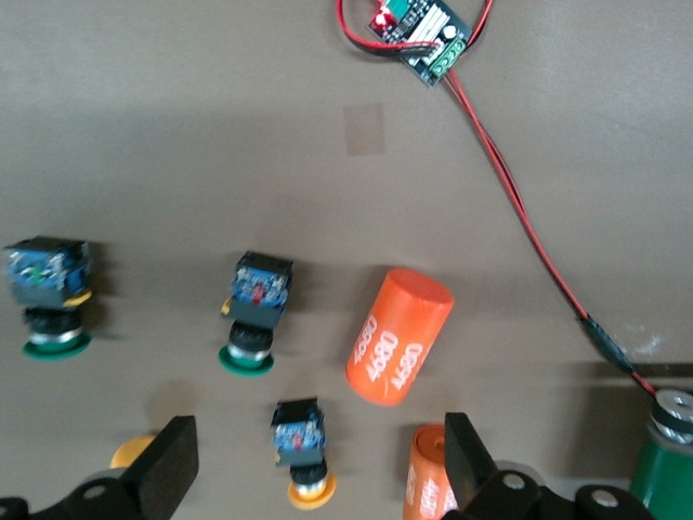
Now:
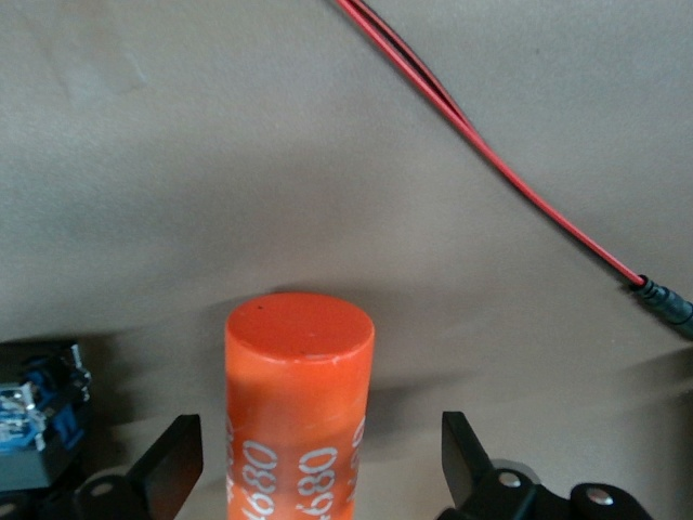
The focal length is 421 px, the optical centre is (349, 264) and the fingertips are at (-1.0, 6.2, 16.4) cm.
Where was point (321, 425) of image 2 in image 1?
[423, 333]
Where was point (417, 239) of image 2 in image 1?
[481, 262]
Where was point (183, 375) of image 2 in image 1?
[338, 295]
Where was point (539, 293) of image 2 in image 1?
[533, 308]
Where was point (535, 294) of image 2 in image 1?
[530, 307]
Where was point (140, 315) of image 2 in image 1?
[331, 259]
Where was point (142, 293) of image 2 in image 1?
[337, 248]
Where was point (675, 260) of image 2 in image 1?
[607, 312]
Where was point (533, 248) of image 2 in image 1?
[537, 283]
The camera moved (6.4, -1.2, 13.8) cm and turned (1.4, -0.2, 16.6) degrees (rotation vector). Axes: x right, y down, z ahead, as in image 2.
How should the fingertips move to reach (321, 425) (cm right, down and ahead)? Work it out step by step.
Same point in image 1: (423, 333)
Lens distortion: small
Without the rotation = (423, 333) rotated by (-1.4, 0.2, -16.6) degrees = (443, 319)
Parallax in x = 443 − 321 = 122 px
Pixels from centre = 443 − 349 = 94 px
Depth = (focal length × move right − pixels from centre × move ahead) ÷ parallax = (421 × 6.4 − 94 × 13.8) ÷ 122 = (2694.4 − 1297.2) ÷ 122 = 1397.2 ÷ 122 = 11.5 cm
Right of the camera = (x − centre x) × depth ÷ focal length = (321 − 349) × 11.5 ÷ 421 = -0.8 cm
Down from the camera = (y − centre y) × depth ÷ focal length = (425 − 264) × 11.5 ÷ 421 = 4.4 cm
From the fingertips = (right, down, depth) − fingertips = (-0.8, 4.4, 11.5) − (-1.0, 6.2, 16.4) = (0.2, -1.8, -4.9) cm
Would closing now pinch that exact spot? no
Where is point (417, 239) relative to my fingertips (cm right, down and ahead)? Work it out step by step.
Same point in image 1: (481, 262)
Lens distortion: small
Without the rotation = (481, 262) rotated by (-1.4, 0.2, -16.6) degrees = (478, 234)
Parallax in x = 478 − 417 = 61 px
Pixels from centre = 478 − 349 = 129 px
Depth = (focal length × move right − pixels from centre × move ahead) ÷ parallax = (421 × 6.4 − 129 × 13.8) ÷ 61 = (2694.4 − 1780.2) ÷ 61 = 914.2 ÷ 61 = 15.0 cm
Right of the camera = (x − centre x) × depth ÷ focal length = (417 − 349) × 15.0 ÷ 421 = 2.4 cm
Down from the camera = (y − centre y) × depth ÷ focal length = (239 − 264) × 15.0 ÷ 421 = -0.9 cm
From the fingertips = (right, down, depth) − fingertips = (2.4, -0.9, 15.0) − (-1.0, 6.2, 16.4) = (3.4, -7.1, -1.4) cm
Would closing now pinch that exact spot? no
